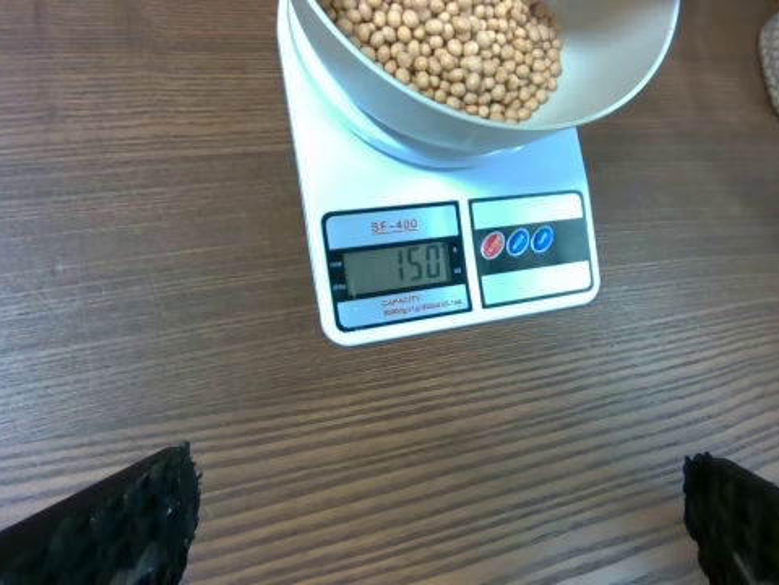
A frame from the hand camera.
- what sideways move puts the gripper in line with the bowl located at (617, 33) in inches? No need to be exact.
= right by 3
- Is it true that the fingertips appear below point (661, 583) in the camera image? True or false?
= False.
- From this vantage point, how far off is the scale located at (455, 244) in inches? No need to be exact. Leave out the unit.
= 10
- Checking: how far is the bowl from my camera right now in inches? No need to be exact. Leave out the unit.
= 10
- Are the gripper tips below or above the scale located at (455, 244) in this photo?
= Below.
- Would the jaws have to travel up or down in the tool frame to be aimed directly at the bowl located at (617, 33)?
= up
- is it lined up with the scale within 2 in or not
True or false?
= True.
